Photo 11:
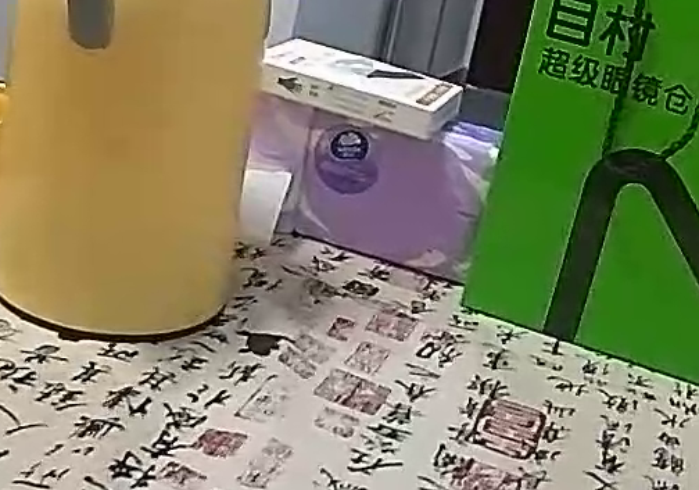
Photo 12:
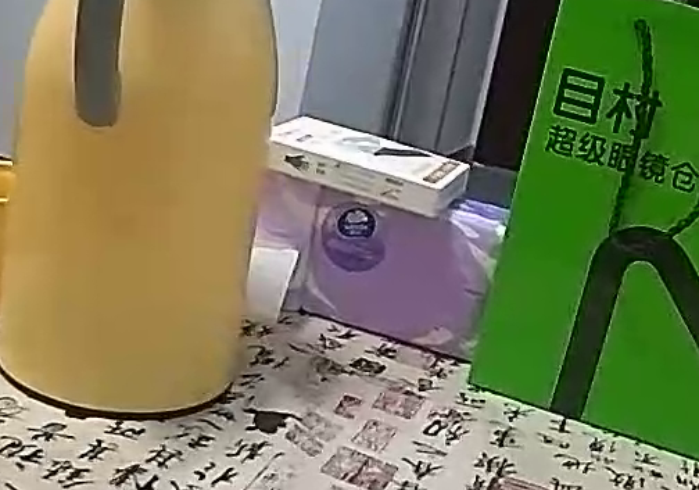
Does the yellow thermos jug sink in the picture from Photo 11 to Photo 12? yes
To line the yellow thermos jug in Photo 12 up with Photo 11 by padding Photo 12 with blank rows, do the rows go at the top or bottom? bottom
